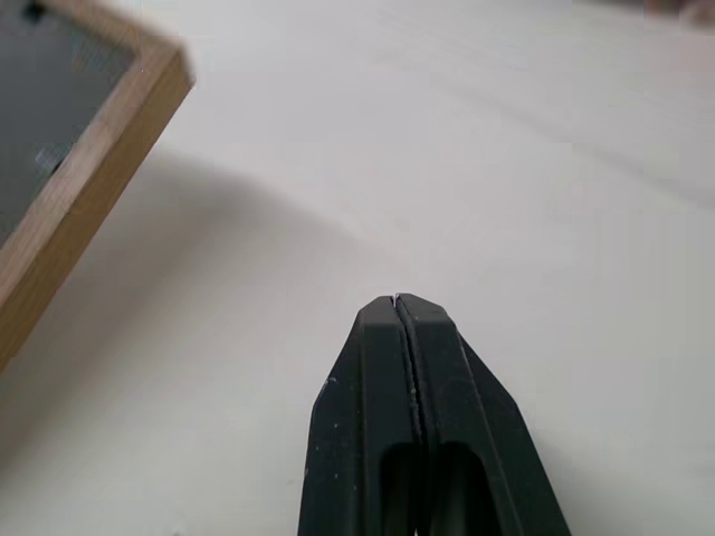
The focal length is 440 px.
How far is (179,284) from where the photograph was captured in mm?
127

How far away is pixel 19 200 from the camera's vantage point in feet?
0.36

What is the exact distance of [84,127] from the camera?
118 mm

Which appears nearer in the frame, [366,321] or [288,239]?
[366,321]

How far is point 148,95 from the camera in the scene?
12.1 cm

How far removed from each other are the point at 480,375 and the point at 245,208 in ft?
0.33

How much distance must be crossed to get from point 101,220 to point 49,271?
1.8 cm

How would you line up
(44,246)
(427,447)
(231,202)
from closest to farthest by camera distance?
(427,447)
(44,246)
(231,202)

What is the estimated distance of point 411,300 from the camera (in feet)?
0.28

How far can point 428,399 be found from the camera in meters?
0.06

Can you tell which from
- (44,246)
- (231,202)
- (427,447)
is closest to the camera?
(427,447)

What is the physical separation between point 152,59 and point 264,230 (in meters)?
0.06

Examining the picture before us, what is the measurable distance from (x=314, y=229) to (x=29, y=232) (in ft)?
0.24

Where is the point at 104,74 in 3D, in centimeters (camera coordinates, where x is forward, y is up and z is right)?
(12.5, 5.5, -7.1)

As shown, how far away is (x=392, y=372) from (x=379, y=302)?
0.02 meters

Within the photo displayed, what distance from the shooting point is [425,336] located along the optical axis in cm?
7.1

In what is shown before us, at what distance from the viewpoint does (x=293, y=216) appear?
0.14m

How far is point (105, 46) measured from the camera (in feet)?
0.42

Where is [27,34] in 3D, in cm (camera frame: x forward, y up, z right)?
(13.5, 7.2, -10.0)

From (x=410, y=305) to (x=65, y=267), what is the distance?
0.286ft

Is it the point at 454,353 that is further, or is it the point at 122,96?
the point at 122,96

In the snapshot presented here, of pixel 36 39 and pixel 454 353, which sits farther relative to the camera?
pixel 36 39

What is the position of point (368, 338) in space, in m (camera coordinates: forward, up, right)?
(0.071, -0.011, 0.003)
